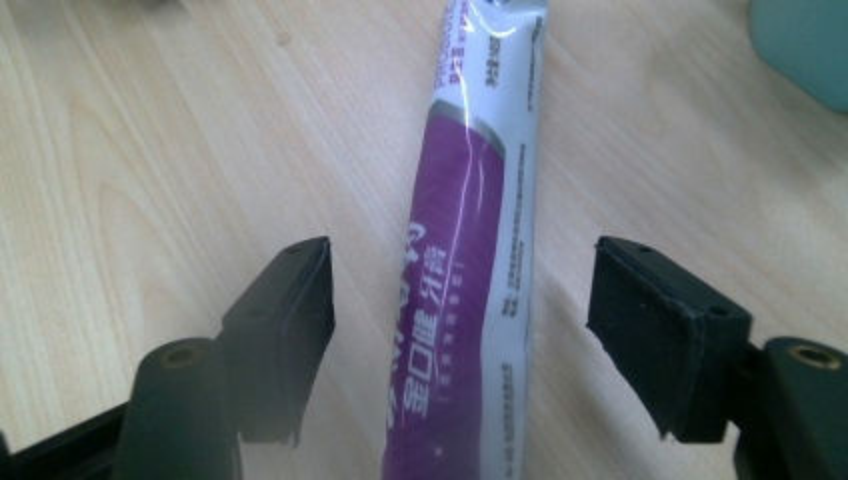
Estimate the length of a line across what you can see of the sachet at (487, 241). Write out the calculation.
Physical size ≈ 3.3 cm
Edges: (408, 236), (533, 244)
Size in pixels = √((533 − 408)² + (244 − 236)²) = 125 px
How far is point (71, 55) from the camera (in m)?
0.168
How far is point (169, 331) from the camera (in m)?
0.131
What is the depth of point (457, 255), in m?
0.100
